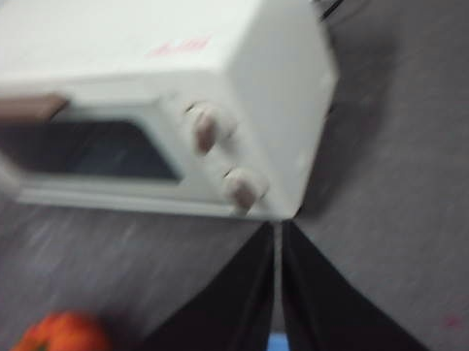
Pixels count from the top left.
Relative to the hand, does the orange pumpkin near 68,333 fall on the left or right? left
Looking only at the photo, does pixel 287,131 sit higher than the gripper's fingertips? yes
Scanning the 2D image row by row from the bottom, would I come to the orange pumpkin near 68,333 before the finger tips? yes
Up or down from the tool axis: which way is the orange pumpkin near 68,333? down
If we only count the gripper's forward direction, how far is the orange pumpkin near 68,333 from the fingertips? 15.9 centimetres
